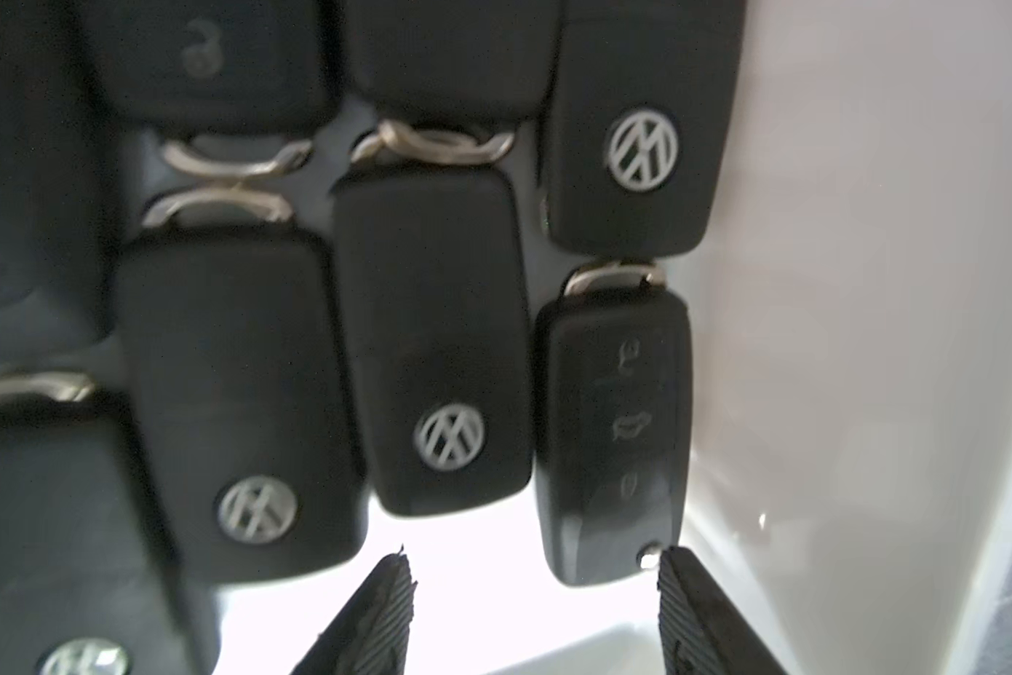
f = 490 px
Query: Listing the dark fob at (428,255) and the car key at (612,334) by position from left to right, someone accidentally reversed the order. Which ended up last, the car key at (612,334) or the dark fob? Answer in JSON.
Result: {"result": "the dark fob"}
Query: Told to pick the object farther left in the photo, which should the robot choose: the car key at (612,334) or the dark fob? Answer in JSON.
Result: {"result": "the dark fob"}
